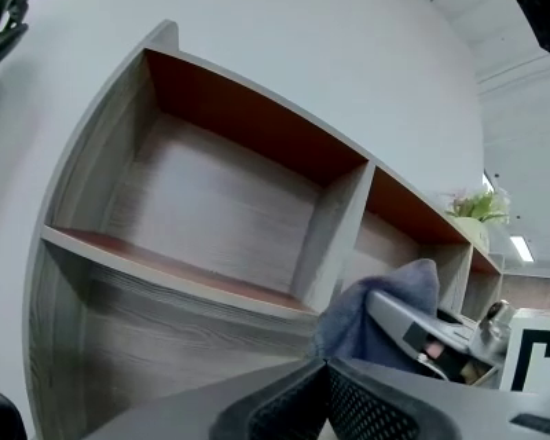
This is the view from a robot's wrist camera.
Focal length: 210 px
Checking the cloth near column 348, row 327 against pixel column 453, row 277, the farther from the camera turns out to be pixel column 453, row 277.
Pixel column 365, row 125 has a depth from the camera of 16.7 inches.
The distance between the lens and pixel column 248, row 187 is 13.5 inches.
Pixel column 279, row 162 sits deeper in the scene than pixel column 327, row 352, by 7.8 inches.
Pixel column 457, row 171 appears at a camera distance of 20.7 inches.
